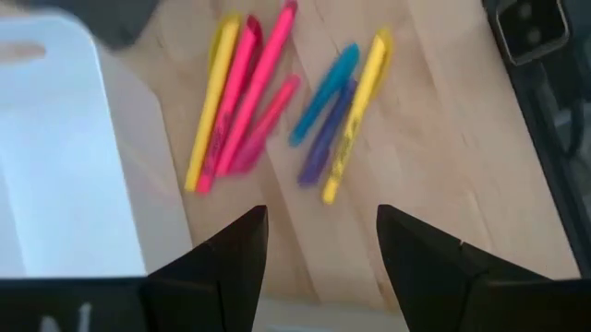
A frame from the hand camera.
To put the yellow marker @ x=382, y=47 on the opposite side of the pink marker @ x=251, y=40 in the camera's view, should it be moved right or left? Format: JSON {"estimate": "left"}
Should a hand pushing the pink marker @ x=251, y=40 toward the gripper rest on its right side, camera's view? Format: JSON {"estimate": "no"}
